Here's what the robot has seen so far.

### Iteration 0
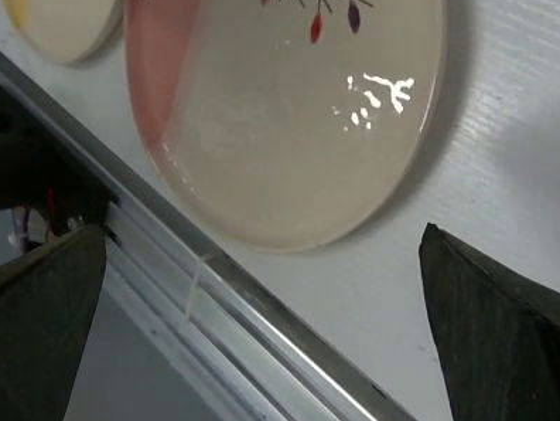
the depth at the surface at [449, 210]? 22.6 cm
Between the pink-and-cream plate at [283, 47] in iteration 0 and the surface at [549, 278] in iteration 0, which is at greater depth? The pink-and-cream plate at [283, 47] in iteration 0
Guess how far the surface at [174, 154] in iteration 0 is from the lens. 33.3 cm

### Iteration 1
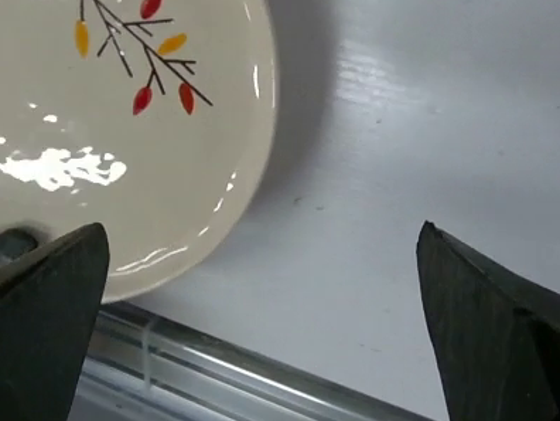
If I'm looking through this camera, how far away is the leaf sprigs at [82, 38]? 23.5 cm

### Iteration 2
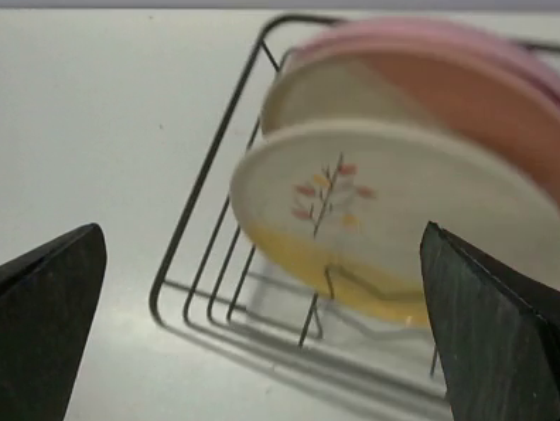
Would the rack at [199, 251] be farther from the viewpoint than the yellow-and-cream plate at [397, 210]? Yes
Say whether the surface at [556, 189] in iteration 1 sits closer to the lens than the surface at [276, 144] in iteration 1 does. Yes
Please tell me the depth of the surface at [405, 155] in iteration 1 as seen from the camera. 24.5 cm
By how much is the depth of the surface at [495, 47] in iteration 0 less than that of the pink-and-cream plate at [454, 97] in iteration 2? 7.0 cm
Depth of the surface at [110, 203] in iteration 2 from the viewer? 53.2 cm
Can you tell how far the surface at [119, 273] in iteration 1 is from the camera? 26.5 cm
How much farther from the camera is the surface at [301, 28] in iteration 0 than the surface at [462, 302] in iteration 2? 13.3 cm
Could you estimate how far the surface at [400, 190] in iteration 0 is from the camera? 23.8 cm
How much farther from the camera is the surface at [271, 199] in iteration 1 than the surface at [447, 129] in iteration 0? 6.6 cm
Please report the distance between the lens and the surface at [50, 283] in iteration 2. 11.8 cm
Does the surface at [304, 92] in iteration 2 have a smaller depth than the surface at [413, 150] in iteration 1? No
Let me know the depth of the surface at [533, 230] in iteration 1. 23.7 cm
